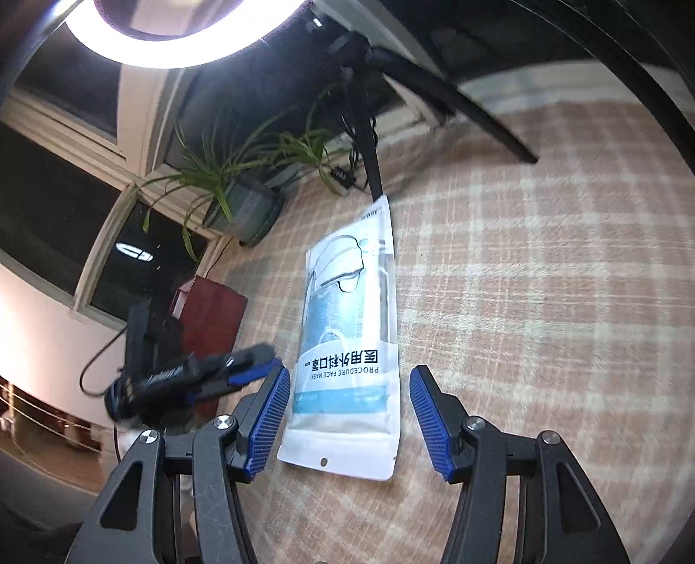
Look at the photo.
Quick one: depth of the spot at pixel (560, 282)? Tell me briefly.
Approximately 5.2 in.

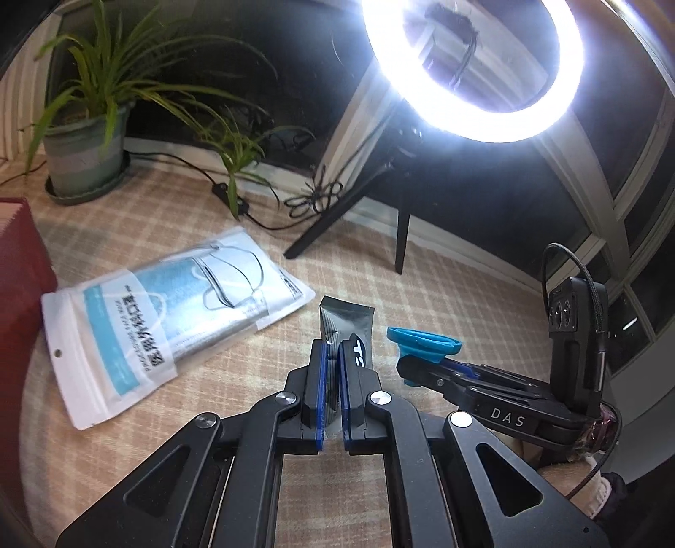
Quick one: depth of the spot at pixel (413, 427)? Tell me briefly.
Approximately 2.5 in.

